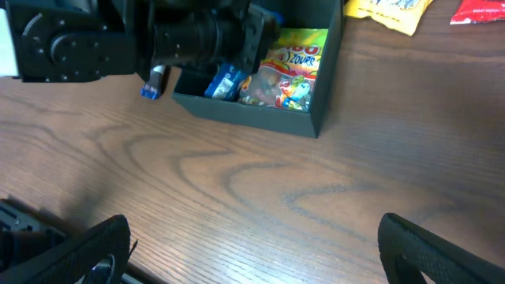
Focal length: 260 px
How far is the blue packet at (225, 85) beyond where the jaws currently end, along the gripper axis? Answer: 322 mm
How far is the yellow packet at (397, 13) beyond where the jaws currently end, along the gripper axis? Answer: 324 mm
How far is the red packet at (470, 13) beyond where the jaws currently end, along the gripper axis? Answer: 293 mm
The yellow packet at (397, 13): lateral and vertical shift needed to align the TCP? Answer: right 202 mm, up 86 mm
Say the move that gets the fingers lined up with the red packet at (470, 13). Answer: right 280 mm, up 85 mm
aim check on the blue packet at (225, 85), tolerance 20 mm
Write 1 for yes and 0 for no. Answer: 0
